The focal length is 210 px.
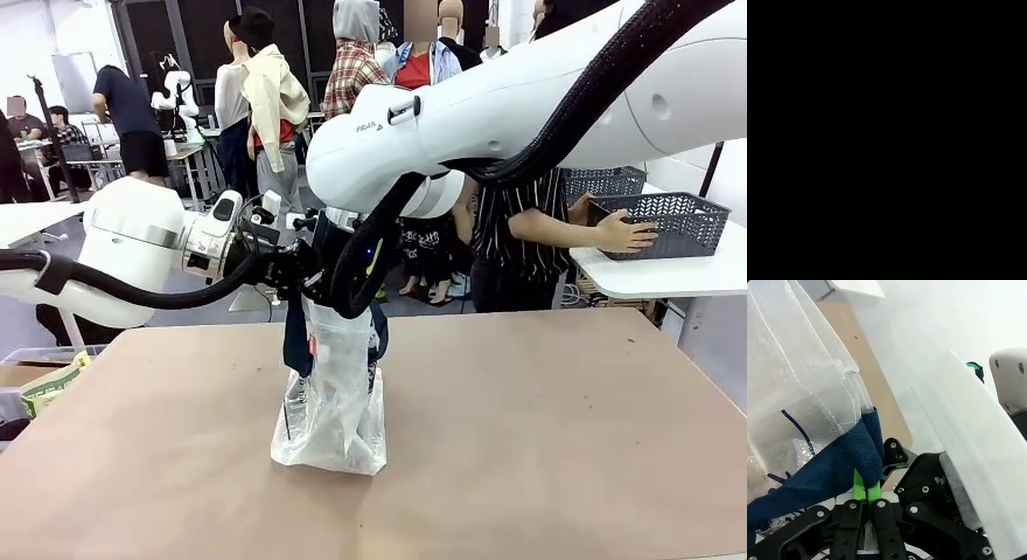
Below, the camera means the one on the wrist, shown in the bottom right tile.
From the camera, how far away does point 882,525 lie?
0.291 feet

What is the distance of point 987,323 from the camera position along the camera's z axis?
0.917 m

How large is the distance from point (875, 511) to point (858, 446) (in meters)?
0.042

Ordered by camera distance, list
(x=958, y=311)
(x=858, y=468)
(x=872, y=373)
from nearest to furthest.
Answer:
(x=858, y=468)
(x=872, y=373)
(x=958, y=311)

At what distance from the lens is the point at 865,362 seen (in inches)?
27.15

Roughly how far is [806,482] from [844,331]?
1.970 feet

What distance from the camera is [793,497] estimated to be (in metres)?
0.141

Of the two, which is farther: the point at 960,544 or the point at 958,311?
the point at 958,311

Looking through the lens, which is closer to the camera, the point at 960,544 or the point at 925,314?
the point at 960,544

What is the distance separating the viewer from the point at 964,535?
0.082m

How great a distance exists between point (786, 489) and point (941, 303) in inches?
44.99

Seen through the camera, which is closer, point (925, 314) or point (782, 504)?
point (782, 504)

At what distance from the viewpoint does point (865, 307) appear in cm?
115.1

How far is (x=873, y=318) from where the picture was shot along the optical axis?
1162 millimetres

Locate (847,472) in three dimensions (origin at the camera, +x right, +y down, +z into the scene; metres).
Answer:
(-0.027, 0.036, 0.138)

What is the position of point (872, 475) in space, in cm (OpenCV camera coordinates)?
(-0.9, 3.4, 12.6)

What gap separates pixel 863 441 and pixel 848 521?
5.2 cm

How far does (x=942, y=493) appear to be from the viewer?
5.21 inches

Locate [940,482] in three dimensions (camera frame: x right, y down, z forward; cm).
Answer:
(3.7, 4.2, 13.6)

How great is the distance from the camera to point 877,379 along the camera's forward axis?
0.722m

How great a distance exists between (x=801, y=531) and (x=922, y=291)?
3.974 feet

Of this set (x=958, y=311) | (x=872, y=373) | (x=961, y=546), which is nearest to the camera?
(x=961, y=546)
